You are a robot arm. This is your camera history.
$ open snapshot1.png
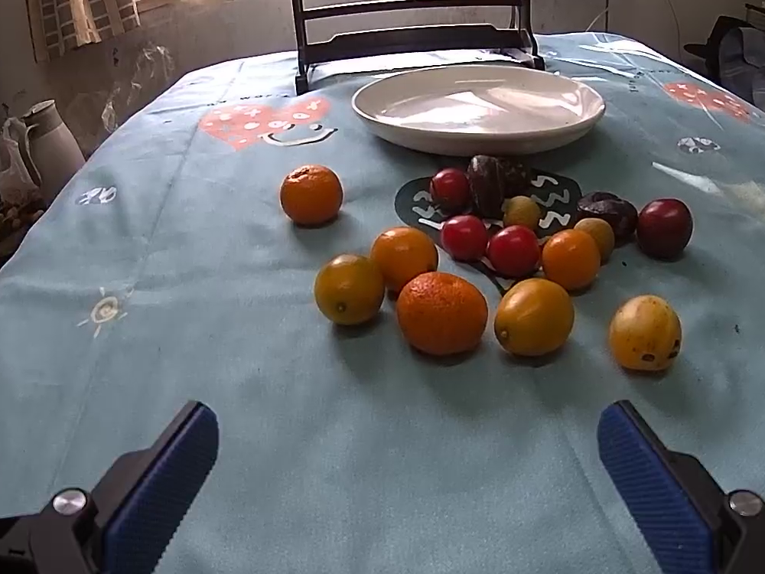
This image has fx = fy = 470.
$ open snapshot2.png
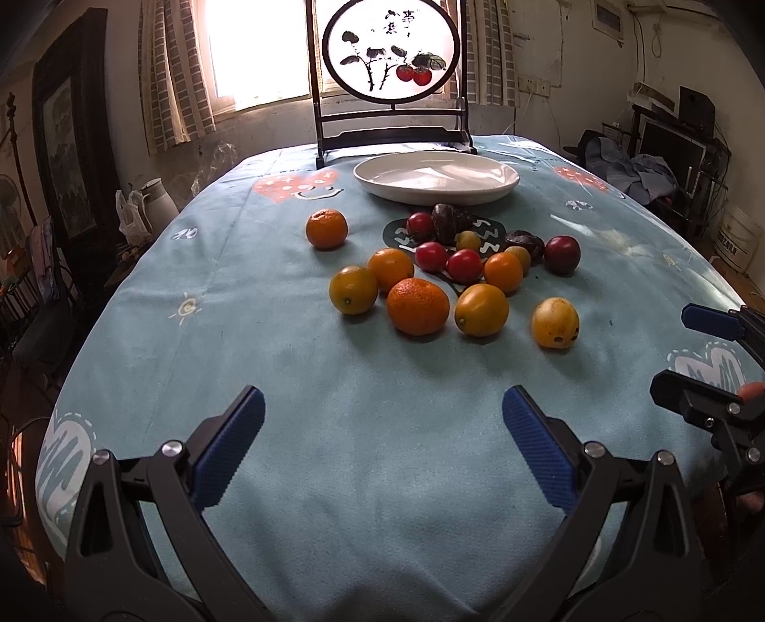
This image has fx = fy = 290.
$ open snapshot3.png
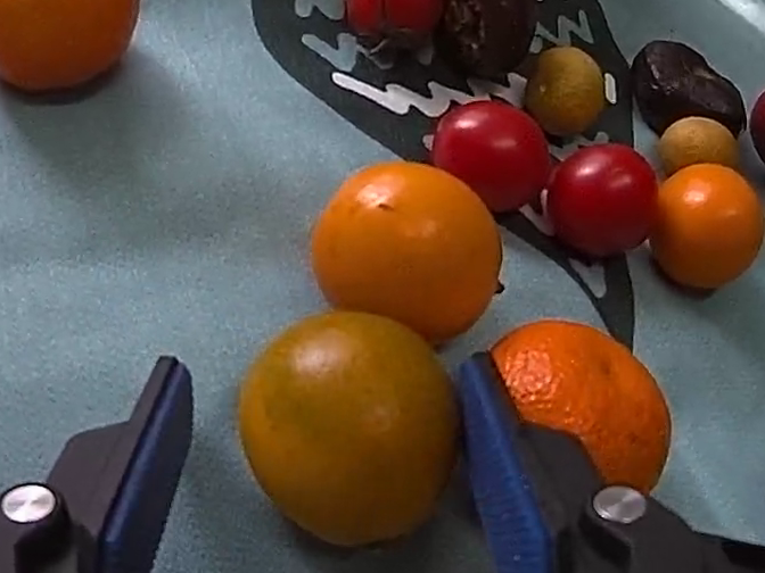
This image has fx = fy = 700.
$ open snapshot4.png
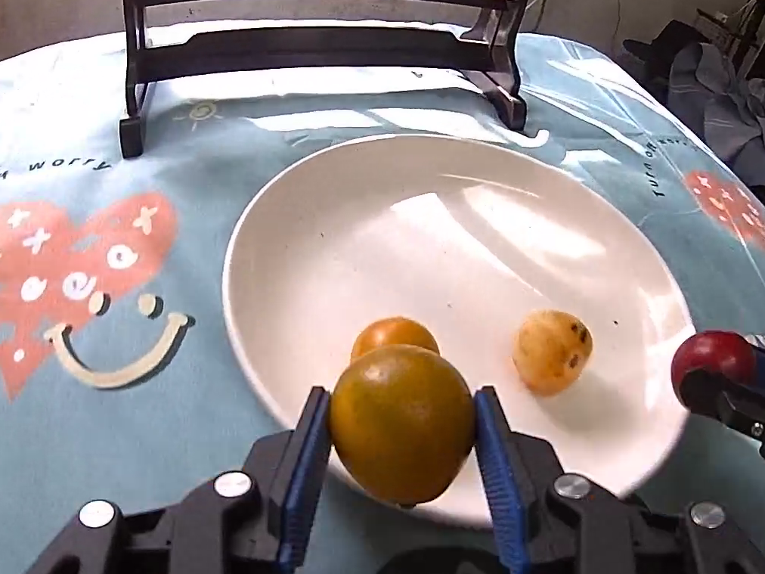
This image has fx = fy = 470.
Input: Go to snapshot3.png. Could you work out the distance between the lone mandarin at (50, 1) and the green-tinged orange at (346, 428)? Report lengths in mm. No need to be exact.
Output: Around 112 mm.
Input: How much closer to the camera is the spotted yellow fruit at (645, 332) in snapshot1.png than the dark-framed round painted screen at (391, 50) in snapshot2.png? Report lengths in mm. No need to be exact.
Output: 267 mm.
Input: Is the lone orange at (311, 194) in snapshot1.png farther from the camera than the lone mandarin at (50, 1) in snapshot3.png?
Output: Yes.
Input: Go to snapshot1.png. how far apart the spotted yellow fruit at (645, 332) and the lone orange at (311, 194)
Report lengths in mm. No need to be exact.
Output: Around 231 mm.
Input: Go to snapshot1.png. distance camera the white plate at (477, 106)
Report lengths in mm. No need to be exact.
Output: Around 494 mm.
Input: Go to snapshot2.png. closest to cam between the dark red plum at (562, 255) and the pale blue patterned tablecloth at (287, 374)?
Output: The pale blue patterned tablecloth.
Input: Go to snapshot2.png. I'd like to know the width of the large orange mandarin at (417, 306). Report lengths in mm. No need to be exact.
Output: Around 44 mm.
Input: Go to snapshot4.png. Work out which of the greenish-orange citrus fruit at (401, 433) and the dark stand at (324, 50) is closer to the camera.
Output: The greenish-orange citrus fruit.
